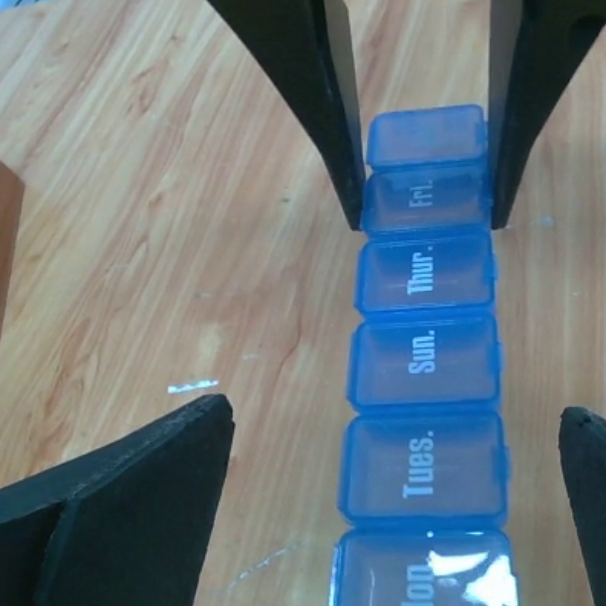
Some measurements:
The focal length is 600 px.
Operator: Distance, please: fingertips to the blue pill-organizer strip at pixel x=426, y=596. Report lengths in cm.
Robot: 4.4
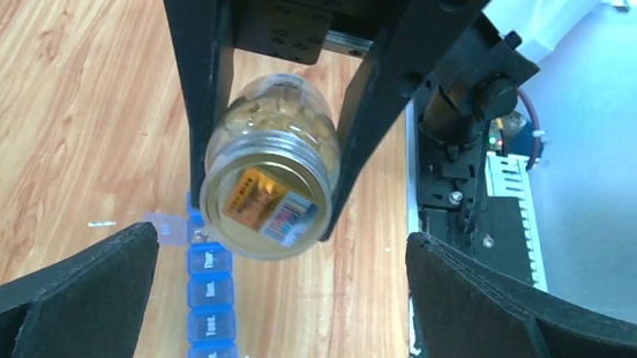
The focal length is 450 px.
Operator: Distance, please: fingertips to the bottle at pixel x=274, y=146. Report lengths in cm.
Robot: 3.3
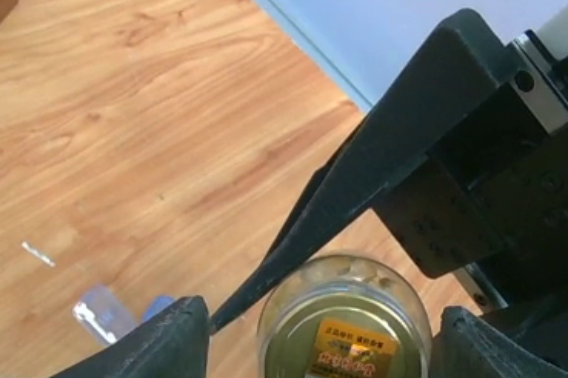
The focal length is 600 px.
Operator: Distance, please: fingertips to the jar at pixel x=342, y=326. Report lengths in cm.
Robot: 1.3
